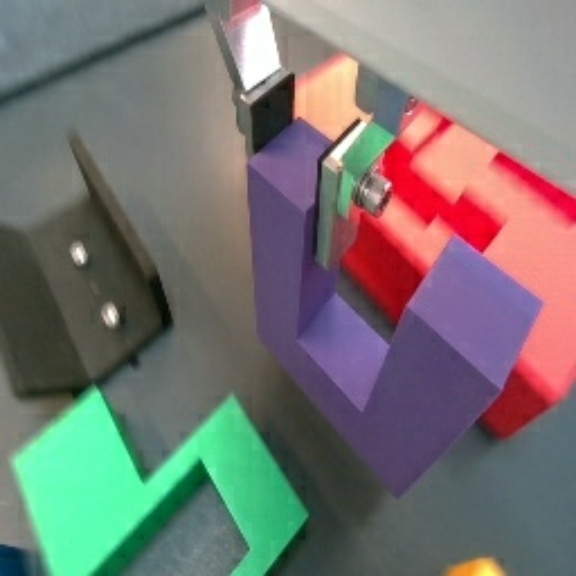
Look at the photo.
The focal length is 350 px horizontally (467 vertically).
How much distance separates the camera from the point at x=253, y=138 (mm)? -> 140 millimeters or so.
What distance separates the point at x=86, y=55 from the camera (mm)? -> Somewhere near 368 millimeters.
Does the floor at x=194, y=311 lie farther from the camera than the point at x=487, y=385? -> Yes.
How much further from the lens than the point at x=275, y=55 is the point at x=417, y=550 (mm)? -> The point at x=417, y=550 is 50 millimeters farther back.
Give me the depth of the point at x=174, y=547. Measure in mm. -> Its depth is about 185 millimeters.
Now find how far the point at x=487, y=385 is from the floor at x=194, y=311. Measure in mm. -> Straight line: 190 millimeters.
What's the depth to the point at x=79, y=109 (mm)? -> Looks like 339 millimeters.
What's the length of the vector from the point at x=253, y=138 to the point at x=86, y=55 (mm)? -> Just about 330 millimeters.
